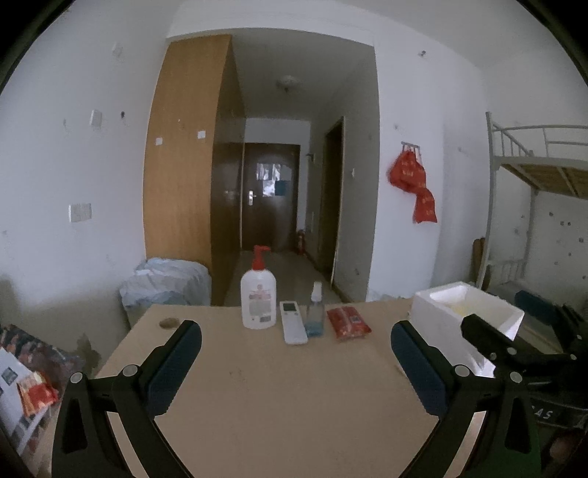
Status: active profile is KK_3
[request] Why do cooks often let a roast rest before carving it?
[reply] To keep it juicy
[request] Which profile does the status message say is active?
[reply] KK_3
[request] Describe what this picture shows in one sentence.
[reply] Two black gripper fingers reach over a tan table holding a white bottle with a red pump, a white remote, a small clear bottle and a red packet, in a white-walled room with a bunk bed on the right.
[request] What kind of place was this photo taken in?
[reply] A room with a bunk bed
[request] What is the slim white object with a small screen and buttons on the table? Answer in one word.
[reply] Remote
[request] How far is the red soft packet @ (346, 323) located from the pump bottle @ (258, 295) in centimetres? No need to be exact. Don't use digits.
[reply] twenty centimetres
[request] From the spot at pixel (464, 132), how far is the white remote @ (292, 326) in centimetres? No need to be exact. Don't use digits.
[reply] two hundred forty-two centimetres
